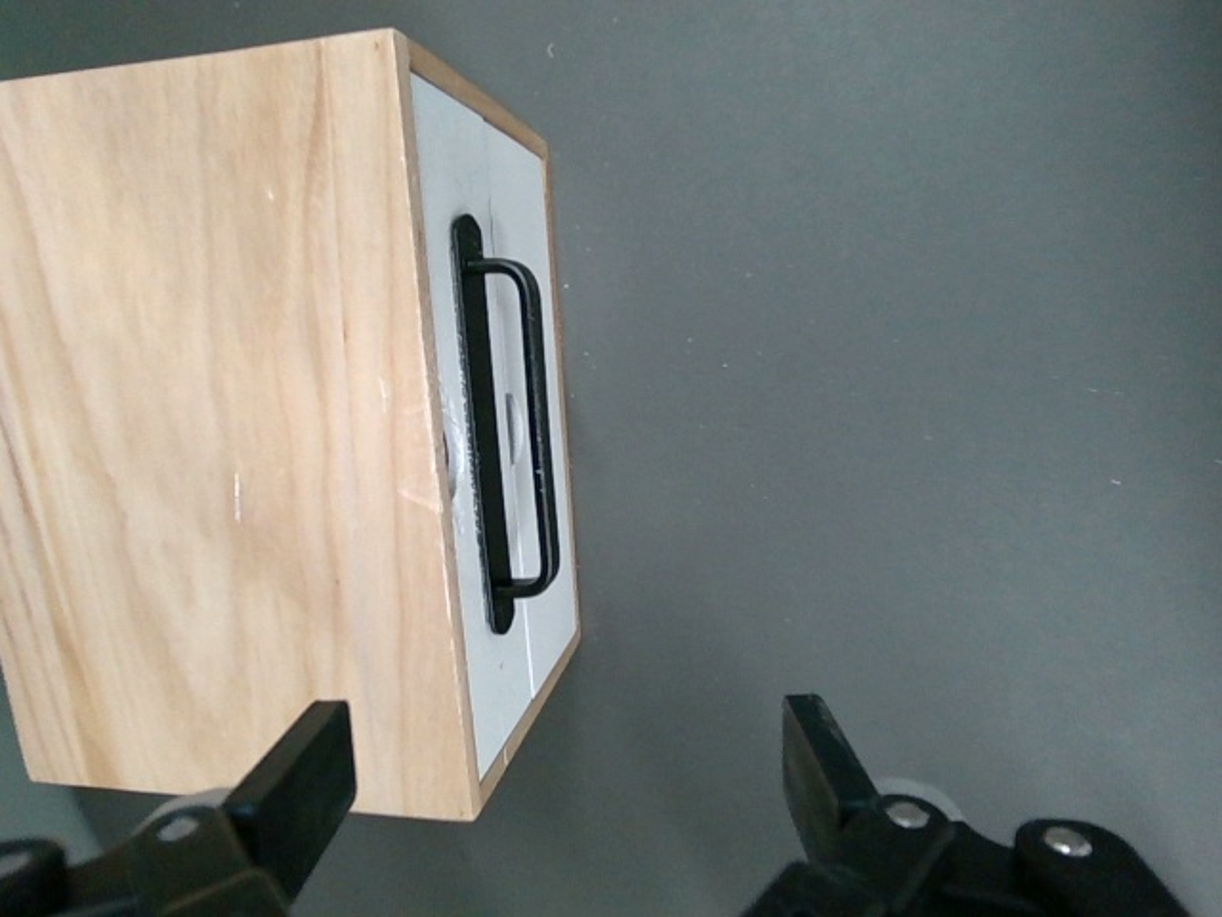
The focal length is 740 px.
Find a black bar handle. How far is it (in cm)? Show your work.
Location: (472, 266)
Opposite edges: (496, 258), (528, 596)
Span in pixels = √((528 - 496)² + (596 - 258)²) = 340 px
True span ≈ 16.4 cm
Depth = focal length · true span / span in pixels = 740 · 16.4 / 340 = 35.7 cm
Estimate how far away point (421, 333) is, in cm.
30.2
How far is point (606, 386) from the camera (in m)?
0.51
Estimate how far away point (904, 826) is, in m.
0.10
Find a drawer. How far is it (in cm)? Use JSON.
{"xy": [249, 516], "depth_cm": 33.6}
